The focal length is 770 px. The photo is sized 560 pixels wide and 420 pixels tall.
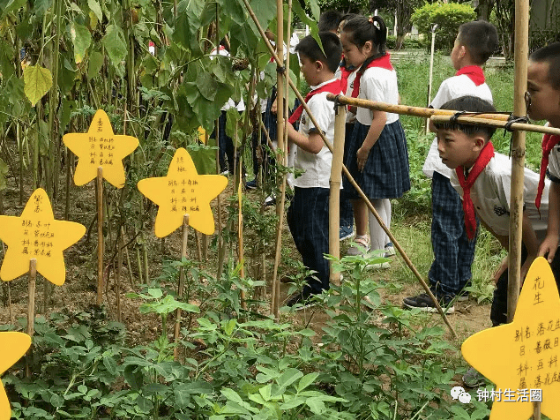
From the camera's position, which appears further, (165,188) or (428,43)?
(428,43)

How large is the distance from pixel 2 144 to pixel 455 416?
251 centimetres

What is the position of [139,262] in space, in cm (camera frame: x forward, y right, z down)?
(260, -47, 18)

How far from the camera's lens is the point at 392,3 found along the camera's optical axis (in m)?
23.2

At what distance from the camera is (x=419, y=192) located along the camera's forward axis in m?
4.43

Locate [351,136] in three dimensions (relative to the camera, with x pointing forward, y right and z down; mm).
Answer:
(3655, 337, -348)

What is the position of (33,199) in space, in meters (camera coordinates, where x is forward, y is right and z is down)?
(1.81, -0.58, -0.02)

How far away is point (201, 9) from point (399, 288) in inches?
36.6

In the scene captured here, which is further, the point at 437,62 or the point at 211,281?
the point at 437,62

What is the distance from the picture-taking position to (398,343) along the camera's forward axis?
5.64 ft

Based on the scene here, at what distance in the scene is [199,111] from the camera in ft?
7.00

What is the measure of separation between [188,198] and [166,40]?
126 cm

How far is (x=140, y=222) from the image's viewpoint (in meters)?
2.30

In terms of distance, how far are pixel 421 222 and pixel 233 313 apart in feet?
7.67

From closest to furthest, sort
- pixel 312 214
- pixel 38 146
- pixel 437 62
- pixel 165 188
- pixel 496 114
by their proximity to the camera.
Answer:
1. pixel 496 114
2. pixel 165 188
3. pixel 38 146
4. pixel 312 214
5. pixel 437 62

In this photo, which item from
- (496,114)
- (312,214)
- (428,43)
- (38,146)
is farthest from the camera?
(428,43)

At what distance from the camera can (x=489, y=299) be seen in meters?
3.18

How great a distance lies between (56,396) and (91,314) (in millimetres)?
302

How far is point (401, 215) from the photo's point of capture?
4.31m

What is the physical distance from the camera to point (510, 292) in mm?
1496

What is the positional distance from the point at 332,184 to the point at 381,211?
1.45 metres

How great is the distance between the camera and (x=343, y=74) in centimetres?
367

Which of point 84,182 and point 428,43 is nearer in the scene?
point 84,182
